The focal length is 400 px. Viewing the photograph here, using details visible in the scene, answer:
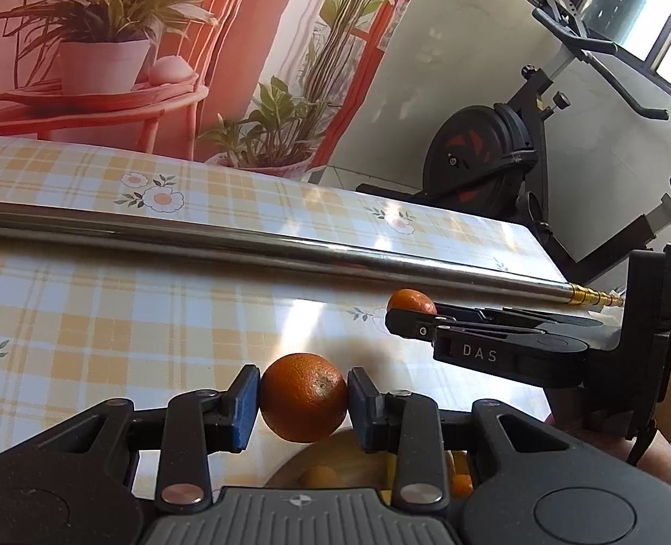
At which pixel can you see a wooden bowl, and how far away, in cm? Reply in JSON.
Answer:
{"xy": [353, 460], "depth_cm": 22.3}

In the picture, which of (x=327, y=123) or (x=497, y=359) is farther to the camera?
(x=327, y=123)

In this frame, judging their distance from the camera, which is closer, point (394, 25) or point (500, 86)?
point (394, 25)

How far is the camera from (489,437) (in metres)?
0.079

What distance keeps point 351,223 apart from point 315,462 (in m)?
0.277

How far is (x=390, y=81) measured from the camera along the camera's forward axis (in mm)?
1337

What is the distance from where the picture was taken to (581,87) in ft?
3.716

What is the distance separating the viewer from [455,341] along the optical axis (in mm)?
213

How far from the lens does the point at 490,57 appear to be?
1.316 metres

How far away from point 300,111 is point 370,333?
67.6 centimetres

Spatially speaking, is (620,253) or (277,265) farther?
(620,253)

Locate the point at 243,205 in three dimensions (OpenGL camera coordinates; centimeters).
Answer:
(-8.8, 6.5, -37.9)

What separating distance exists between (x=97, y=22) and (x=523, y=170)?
3.696 ft

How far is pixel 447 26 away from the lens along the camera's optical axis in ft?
3.968

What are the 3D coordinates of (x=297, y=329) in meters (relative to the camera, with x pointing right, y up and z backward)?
(-0.028, -0.042, -0.298)

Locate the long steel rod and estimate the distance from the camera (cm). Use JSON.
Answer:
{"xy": [147, 233], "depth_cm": 26.9}

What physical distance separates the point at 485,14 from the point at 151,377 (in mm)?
1550

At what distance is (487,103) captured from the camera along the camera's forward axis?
1.456m

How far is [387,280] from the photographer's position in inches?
14.68
